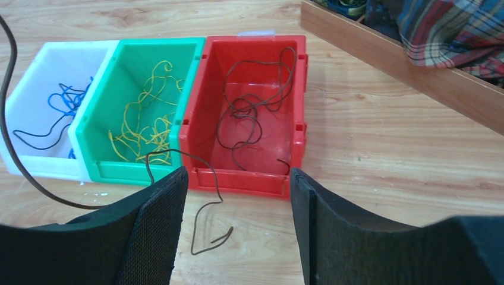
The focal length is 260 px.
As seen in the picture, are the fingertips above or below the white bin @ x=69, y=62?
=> Below.
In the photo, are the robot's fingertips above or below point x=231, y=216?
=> Above.
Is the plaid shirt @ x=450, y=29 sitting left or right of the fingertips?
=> right
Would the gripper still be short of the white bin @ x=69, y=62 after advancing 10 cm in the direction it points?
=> Yep.
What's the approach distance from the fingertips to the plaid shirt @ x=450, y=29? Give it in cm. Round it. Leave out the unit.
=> 16
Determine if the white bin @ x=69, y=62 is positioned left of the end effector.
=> Yep.
